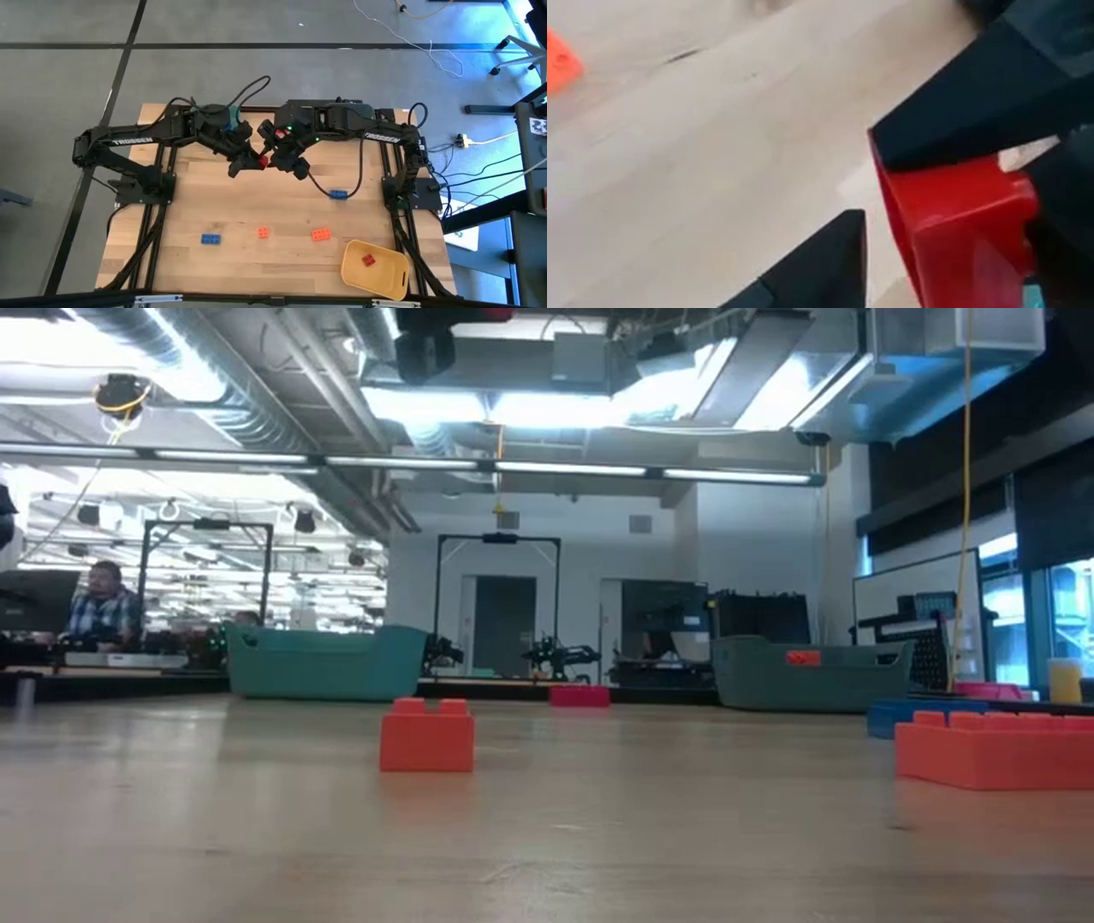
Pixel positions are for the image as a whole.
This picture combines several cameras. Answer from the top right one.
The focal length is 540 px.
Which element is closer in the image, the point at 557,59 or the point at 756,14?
the point at 557,59

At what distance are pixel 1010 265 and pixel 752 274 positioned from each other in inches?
12.31

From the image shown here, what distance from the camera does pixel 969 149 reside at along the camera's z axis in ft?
0.33

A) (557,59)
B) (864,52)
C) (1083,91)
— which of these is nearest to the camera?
(1083,91)

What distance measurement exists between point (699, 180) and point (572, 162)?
7.9 cm

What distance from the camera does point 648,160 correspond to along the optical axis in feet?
1.26

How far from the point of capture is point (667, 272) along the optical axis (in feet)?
1.23

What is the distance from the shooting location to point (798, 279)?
0.248ft

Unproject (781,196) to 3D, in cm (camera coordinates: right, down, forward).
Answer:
(-2.8, 3.3, 41.5)

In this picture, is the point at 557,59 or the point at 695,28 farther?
the point at 695,28

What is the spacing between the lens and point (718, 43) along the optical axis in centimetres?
42.0

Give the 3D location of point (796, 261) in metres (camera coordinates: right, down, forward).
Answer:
(-0.003, 0.016, 0.083)

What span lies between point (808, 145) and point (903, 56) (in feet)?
0.43

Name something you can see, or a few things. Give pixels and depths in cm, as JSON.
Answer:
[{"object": "block", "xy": [958, 242], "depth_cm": 9.7}]

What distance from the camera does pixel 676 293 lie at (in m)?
0.37

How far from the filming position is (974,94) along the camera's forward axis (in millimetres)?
102

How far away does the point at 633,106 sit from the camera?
15.20 inches

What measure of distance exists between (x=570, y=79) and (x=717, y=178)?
0.370 feet
